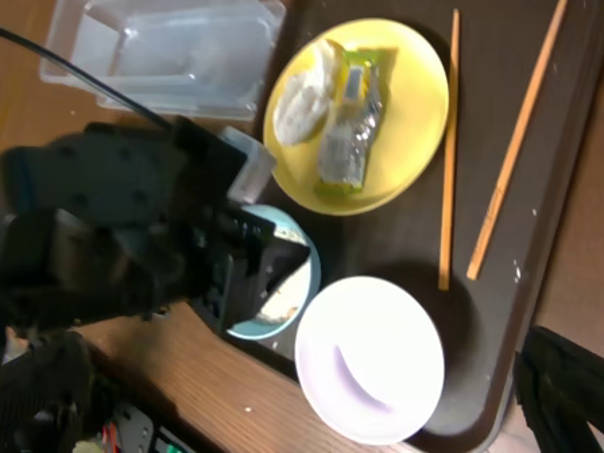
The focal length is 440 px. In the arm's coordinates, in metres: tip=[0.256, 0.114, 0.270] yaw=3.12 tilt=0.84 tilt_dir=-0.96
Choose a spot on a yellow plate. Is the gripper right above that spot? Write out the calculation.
Yellow plate: pixel (417, 103)
Going straight down, the gripper lands at: (499, 325)
Gap right in the image ≈ -0.050 m
Gap up in the image ≈ 0.184 m
Image right, in the arm's axes = (cos(yaw), sin(yaw)) = (cos(3.12), sin(3.12)) = (-1.000, 0.022)
Image up, in the arm's axes = (-sin(yaw), cos(yaw)) = (-0.022, -1.000)
Move = gap right * image right + gap up * image up = -0.050 * (-1.000, 0.022) + 0.184 * (-0.022, -1.000) = (0.046, -0.185) m
Target = tip + move = (0.256, 0.114) + (0.046, -0.185) = (0.302, -0.071) m
Length of the move = sqrt(0.046^2 + (-0.185)^2) = 0.191 m
Lined up (within 0.02 m)? 0.191 >= 0.02, so no
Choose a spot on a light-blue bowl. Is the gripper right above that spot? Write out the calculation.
Light-blue bowl: pixel (267, 329)
Going straight down, the gripper lands at: (499, 325)
Gap right in the image ≈ -0.196 m
Gap up in the image ≈ -0.010 m
Image right, in the arm's axes = (cos(yaw), sin(yaw)) = (cos(3.12), sin(3.12)) = (-1.000, 0.022)
Image up, in the arm's axes = (-sin(yaw), cos(yaw)) = (-0.022, -1.000)
Move = gap right * image right + gap up * image up = -0.196 * (-1.000, 0.022) + (-0.010) * (-0.022, -1.000) = (0.196, 0.006) m
Target = tip + move = (0.256, 0.114) + (0.196, 0.006) = (0.452, 0.120) m
Length of the move = sqrt(0.196^2 + 0.006^2) = 0.196 m
Lined up (within 0.02 m)? 0.196 >= 0.02, so no
